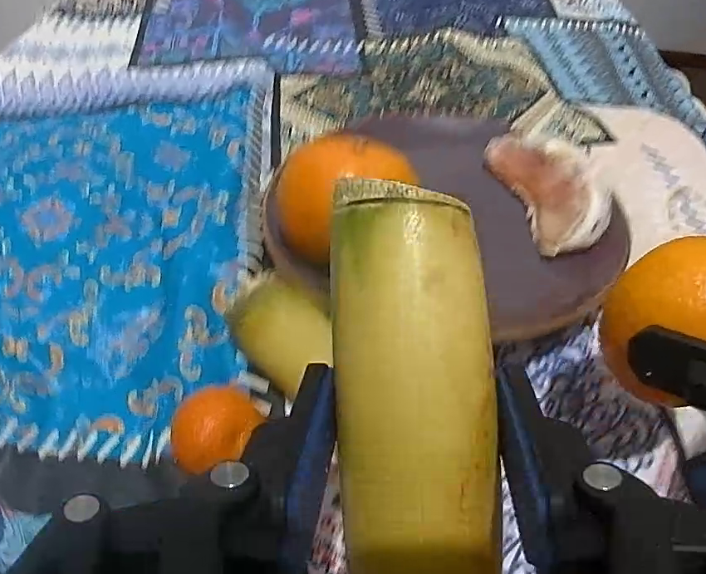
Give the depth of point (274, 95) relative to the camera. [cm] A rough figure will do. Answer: Approx. 36 cm.
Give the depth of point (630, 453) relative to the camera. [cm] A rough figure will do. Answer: Approx. 19 cm.
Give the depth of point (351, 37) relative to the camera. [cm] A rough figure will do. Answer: Approx. 42 cm.
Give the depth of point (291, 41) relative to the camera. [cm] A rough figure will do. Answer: Approx. 40 cm.
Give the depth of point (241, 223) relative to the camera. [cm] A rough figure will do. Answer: Approx. 26 cm.
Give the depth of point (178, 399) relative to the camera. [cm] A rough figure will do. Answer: Approx. 20 cm.
